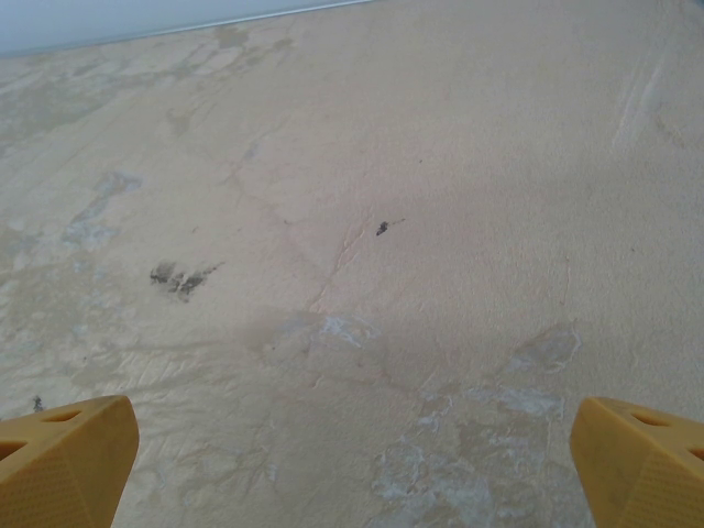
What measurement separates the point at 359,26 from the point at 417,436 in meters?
0.303

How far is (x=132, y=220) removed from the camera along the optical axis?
23.0cm

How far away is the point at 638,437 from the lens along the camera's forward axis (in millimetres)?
74

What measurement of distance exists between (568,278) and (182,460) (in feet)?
0.535

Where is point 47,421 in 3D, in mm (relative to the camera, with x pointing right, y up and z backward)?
(-57, -30, -79)

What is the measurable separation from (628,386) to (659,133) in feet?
0.475

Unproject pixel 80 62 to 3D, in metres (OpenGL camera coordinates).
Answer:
(-0.230, 0.169, -0.357)

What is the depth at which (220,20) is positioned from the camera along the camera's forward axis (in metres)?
0.372

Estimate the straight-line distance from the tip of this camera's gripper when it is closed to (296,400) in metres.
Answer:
0.070

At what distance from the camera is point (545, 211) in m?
0.197

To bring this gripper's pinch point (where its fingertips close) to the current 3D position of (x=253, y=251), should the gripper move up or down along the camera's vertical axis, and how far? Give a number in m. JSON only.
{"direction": "up", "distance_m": 0.041}

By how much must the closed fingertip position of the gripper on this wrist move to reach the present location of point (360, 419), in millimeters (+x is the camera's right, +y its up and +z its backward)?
(1, -20, -58)

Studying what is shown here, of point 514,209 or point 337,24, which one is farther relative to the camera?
point 337,24

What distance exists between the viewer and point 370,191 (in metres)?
0.219

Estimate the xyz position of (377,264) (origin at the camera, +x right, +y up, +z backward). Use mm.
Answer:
(11, -1, -191)

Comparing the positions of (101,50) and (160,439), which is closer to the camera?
(160,439)

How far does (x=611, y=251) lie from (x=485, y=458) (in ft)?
0.339

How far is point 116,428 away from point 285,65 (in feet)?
0.926

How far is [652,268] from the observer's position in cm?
17.2

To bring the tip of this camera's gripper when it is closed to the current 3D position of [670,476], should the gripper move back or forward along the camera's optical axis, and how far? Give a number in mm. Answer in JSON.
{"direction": "back", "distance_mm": 27}

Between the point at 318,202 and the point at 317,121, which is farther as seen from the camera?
the point at 317,121

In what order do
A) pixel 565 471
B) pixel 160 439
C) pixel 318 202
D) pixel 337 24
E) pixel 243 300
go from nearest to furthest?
1. pixel 565 471
2. pixel 160 439
3. pixel 243 300
4. pixel 318 202
5. pixel 337 24

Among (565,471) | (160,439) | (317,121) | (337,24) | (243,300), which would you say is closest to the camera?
(565,471)

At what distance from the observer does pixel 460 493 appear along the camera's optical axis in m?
0.134

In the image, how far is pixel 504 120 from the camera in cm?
24.0

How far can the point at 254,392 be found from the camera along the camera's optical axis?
6.41 inches

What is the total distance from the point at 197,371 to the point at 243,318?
2.8 centimetres
